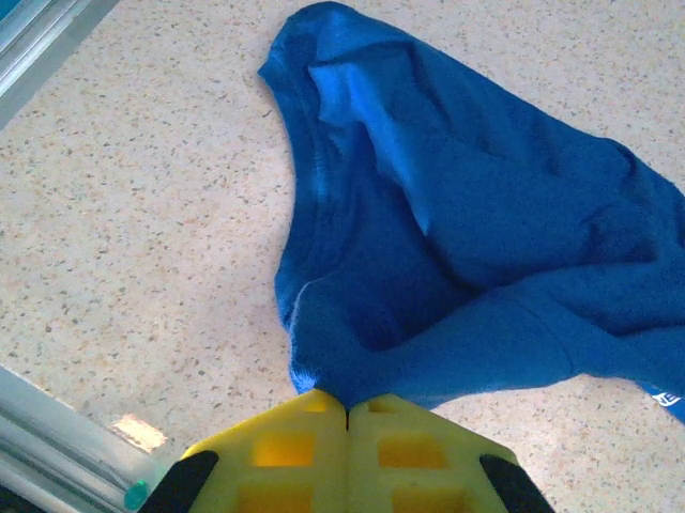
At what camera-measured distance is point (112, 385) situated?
0.844ft

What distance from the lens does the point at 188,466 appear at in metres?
0.06

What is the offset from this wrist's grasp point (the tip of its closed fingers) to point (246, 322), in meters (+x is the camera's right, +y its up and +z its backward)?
(-0.064, -0.009, -0.182)

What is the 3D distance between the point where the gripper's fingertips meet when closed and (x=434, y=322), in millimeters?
196

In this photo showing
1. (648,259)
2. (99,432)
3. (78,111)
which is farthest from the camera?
(648,259)

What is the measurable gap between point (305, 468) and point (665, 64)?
453 millimetres

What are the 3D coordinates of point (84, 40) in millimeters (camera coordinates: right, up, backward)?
(-181, 152, -289)

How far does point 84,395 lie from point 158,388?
4.4cm

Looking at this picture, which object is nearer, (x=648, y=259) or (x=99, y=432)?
(x=99, y=432)

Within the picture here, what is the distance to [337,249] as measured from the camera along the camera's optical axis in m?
0.28

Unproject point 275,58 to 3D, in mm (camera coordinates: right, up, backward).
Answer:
(-46, 138, -288)

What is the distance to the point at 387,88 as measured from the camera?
287 millimetres

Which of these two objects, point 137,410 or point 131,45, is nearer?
point 137,410

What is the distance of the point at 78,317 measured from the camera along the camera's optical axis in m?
0.26

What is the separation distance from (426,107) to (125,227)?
22.2 cm

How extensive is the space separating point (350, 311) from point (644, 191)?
0.25 metres

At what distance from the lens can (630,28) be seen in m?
0.35

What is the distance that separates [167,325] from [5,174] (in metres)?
0.14

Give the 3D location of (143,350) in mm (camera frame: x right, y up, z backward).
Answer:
(-126, -60, -263)

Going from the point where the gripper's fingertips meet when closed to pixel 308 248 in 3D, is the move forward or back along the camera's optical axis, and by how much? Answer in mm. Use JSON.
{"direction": "forward", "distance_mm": 184}

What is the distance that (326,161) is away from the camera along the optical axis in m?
0.29

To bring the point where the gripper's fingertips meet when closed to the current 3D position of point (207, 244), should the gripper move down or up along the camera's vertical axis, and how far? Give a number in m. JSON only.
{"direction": "up", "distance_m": 0.042}

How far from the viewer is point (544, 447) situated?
293 millimetres

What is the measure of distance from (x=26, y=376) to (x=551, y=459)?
0.35 meters

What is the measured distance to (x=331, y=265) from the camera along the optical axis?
10.97 inches

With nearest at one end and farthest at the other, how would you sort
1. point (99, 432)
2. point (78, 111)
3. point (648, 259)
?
point (99, 432) → point (78, 111) → point (648, 259)

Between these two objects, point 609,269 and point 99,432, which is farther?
point 609,269
